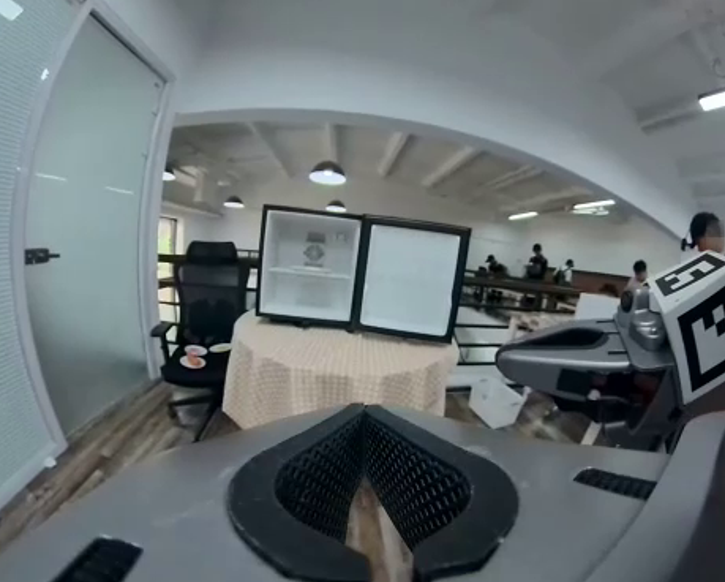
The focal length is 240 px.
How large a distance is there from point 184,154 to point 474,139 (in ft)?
15.801

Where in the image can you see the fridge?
(310, 264)

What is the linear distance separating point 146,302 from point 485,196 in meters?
6.128

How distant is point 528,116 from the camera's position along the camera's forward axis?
157.4 cm

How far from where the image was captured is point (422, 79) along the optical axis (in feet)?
4.875

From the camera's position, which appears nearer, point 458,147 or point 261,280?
point 261,280

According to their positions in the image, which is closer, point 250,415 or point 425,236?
point 250,415

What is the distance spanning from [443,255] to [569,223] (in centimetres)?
573.8

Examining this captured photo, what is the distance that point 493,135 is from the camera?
160.9 centimetres

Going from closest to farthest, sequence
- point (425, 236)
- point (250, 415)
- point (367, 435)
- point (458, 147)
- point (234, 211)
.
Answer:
1. point (367, 435)
2. point (250, 415)
3. point (425, 236)
4. point (458, 147)
5. point (234, 211)

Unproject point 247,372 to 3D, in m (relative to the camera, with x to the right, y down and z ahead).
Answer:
(-0.383, 0.273, 0.728)

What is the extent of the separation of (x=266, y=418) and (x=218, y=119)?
2.210 metres

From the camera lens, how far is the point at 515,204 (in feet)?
16.054

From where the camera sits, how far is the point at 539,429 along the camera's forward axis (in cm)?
138.8

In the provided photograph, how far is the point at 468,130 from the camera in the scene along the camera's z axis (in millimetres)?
1591

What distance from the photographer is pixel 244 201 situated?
4.464 m

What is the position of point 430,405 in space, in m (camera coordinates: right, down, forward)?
(0.234, 0.395, 0.763)

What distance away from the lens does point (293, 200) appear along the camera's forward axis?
4.618 m
